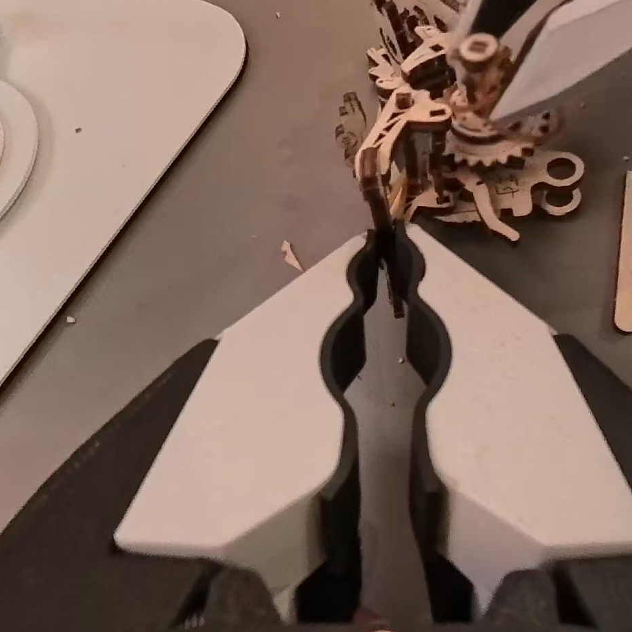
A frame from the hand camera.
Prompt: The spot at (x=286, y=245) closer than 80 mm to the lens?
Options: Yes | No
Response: No

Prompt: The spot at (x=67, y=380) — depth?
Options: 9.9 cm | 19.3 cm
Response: 19.3 cm

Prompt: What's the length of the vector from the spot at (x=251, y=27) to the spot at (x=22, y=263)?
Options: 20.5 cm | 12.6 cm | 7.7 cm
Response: 12.6 cm

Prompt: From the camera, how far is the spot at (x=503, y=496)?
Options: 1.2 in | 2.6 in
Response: 2.6 in

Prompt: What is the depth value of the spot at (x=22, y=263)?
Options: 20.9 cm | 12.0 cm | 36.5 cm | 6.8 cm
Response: 20.9 cm

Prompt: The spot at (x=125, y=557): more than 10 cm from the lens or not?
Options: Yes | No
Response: No

